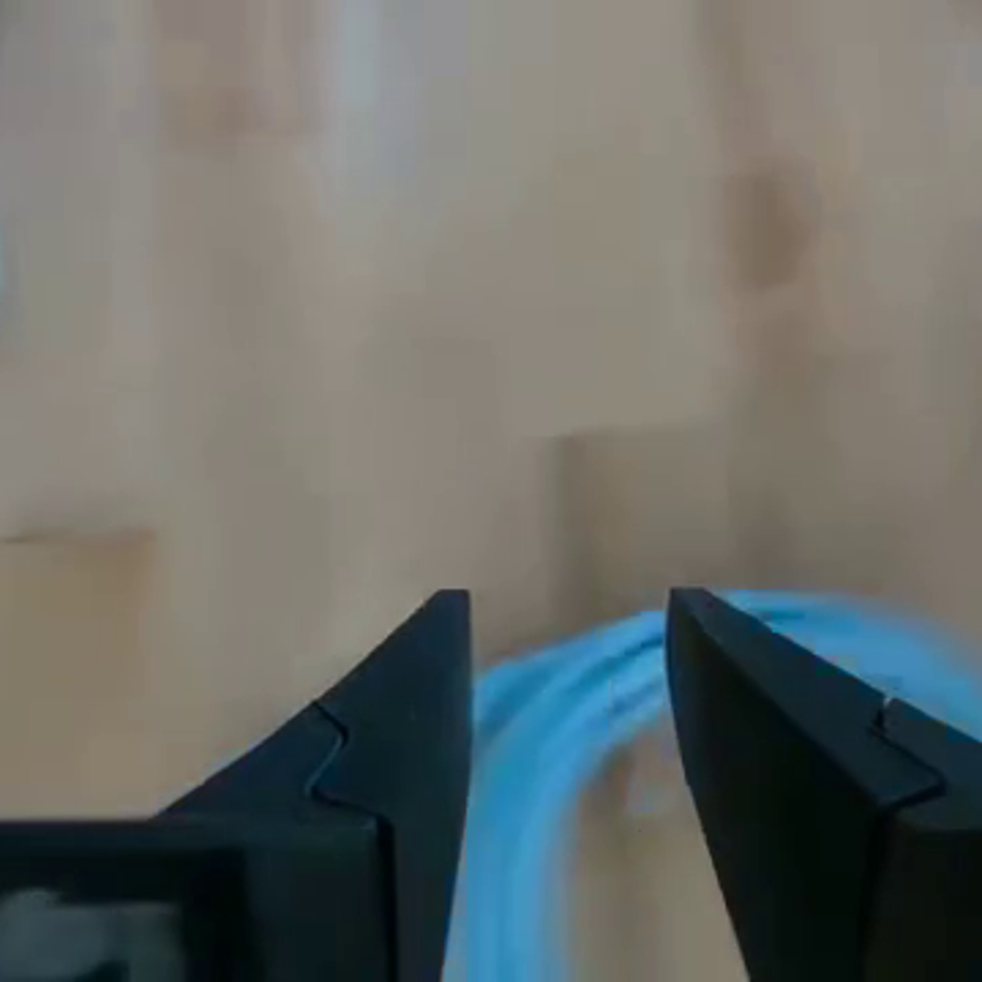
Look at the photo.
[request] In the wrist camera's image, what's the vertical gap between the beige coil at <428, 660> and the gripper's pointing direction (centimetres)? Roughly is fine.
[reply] I can't tell, because I don't see any beige coil.
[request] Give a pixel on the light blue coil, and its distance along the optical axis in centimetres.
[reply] <576, 724>, 17 cm
